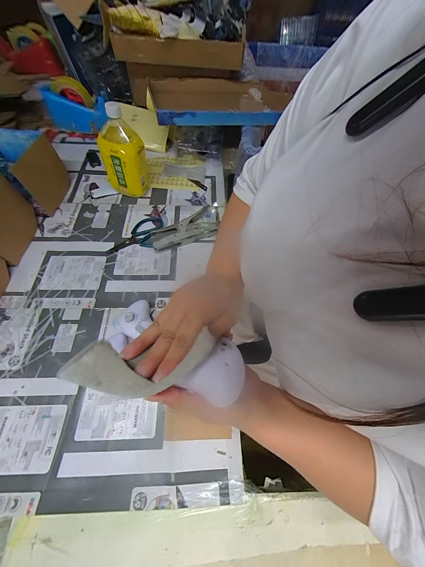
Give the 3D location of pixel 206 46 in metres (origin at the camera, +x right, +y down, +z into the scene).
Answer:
(-0.018, -0.677, 0.582)

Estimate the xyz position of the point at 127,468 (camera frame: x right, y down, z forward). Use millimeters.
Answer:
(-132, 287, 315)

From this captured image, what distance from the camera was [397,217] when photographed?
0.124 m

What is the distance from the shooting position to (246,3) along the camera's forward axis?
67.4cm

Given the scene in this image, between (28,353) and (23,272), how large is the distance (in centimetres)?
19.6

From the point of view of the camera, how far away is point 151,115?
2.240 ft

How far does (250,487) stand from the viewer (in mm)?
312

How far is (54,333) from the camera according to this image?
1.341 feet

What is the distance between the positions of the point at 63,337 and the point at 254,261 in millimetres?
417

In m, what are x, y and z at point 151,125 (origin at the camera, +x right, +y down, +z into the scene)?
(-0.199, -0.516, 0.665)

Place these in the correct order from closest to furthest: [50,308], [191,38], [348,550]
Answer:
[348,550] → [50,308] → [191,38]

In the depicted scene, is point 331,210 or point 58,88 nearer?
point 331,210

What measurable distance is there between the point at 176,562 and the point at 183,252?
0.513m

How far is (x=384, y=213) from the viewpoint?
130 mm

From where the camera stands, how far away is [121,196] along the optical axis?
0.587m

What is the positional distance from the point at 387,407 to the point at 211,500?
32.5 centimetres

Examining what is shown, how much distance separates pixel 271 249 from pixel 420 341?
115 millimetres

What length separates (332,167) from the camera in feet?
0.517

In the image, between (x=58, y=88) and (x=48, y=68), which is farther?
(x=48, y=68)

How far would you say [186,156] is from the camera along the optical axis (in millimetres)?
682

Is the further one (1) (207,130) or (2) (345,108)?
(1) (207,130)

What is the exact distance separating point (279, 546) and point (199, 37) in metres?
1.117

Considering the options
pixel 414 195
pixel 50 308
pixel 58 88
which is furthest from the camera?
pixel 58 88
